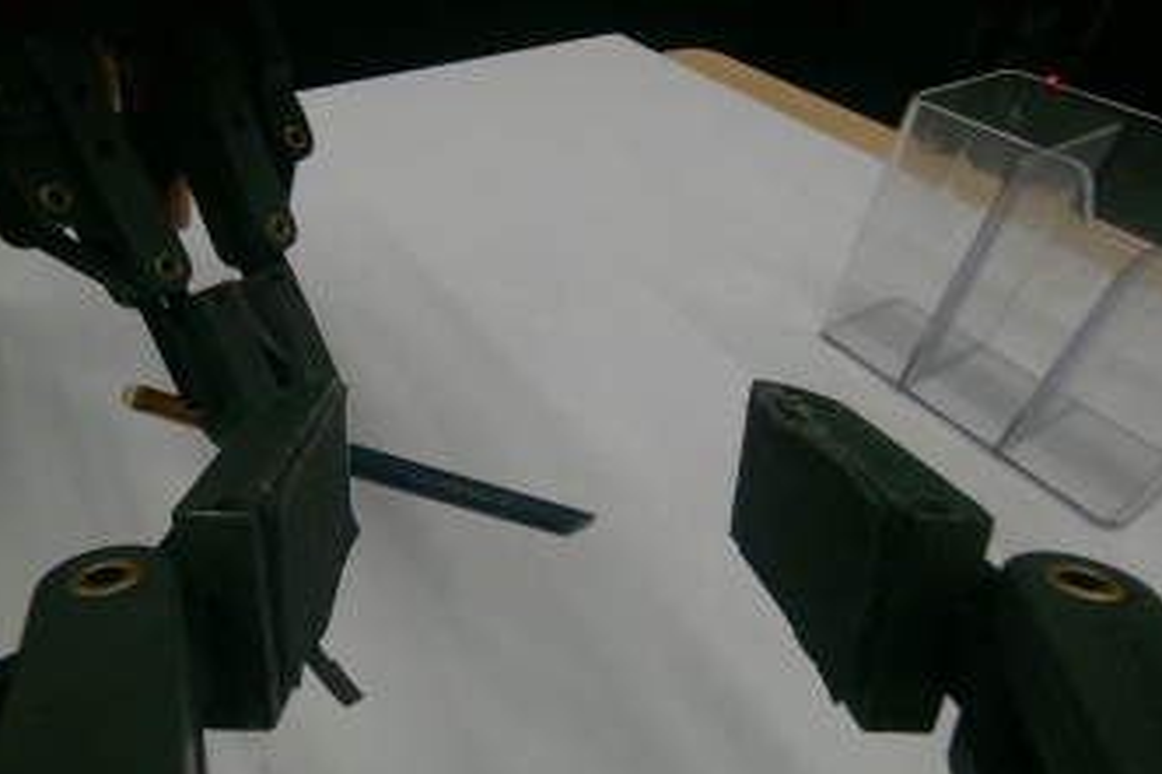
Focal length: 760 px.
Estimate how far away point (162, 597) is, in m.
0.063
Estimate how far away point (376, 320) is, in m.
0.324
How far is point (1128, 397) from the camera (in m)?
0.230
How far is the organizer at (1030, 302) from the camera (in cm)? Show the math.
True span ~ 12.3 cm
Opposite edges: (994, 452), (1126, 109)
Span in the image = sqrt((1126 - 994)**2 + (452 - 109)**2) = 368 px
Distance = focal length * true span / span in the image = 760 * 12.3 / 368 = 25.4 cm
